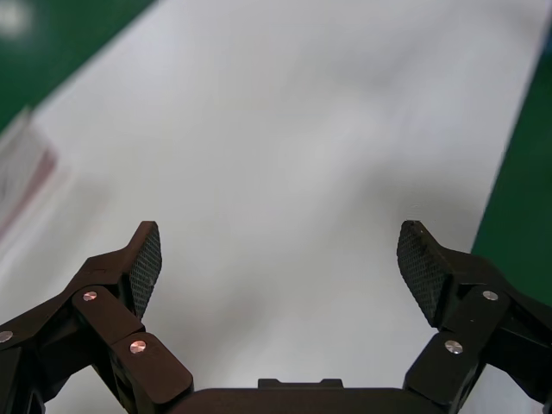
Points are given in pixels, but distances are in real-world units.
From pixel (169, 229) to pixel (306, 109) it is 27 centimetres.
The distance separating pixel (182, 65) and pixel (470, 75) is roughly 49 centimetres.
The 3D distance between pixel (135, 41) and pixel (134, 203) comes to 24 centimetres.
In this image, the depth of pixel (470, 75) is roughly 67 centimetres.
